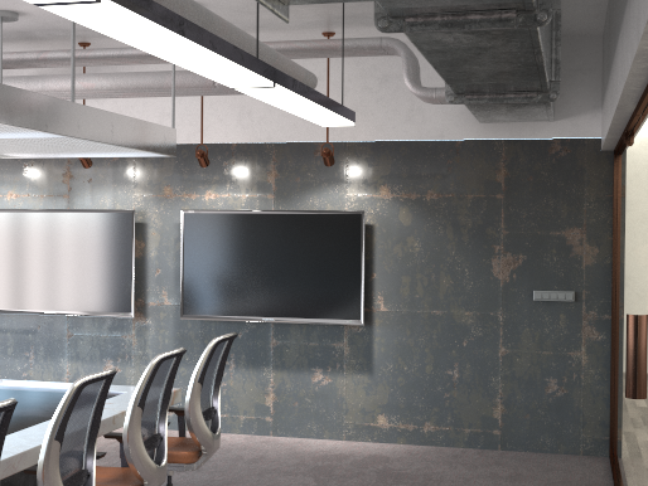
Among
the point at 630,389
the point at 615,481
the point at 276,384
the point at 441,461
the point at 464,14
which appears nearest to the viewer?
the point at 464,14

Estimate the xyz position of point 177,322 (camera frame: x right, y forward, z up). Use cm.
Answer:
(-130, 982, -71)

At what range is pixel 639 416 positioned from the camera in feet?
18.6

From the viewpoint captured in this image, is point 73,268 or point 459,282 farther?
point 73,268

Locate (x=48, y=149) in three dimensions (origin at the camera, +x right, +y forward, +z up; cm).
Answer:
(-183, 734, 63)

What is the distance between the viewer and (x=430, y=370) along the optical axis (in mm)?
9352

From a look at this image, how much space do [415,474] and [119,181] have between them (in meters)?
3.75

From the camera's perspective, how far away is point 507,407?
30.3ft

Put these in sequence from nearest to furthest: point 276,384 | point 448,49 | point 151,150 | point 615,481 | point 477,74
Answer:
point 448,49 → point 477,74 → point 151,150 → point 615,481 → point 276,384

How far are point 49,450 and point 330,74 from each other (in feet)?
18.0

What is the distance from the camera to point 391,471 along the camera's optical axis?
8337mm

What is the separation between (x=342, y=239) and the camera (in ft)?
30.7

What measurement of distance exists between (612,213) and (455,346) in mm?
1638

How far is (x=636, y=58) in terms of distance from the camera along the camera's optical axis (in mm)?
4261

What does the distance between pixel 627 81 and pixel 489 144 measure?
4.33 meters

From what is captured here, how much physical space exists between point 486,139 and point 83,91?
3283 mm

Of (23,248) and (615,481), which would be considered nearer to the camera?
(615,481)

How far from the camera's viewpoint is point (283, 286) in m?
9.48

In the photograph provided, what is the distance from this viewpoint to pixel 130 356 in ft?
32.5

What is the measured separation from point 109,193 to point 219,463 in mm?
2833

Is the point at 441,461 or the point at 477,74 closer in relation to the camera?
the point at 477,74

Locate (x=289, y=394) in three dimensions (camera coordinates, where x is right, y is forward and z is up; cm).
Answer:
(-30, 961, -131)

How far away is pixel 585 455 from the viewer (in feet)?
29.8
